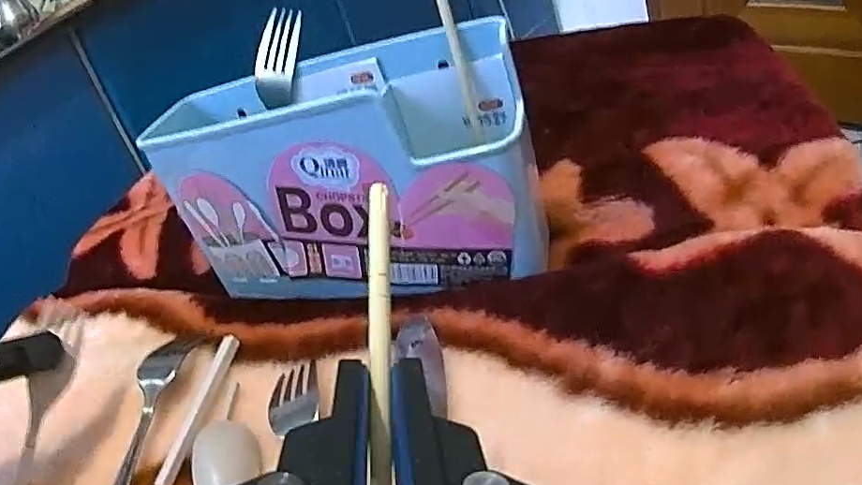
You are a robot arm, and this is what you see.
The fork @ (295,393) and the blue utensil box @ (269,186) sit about 9.5 centimeters from each other.
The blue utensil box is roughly 11.8 centimeters across.
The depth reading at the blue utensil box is 26.4 centimeters.
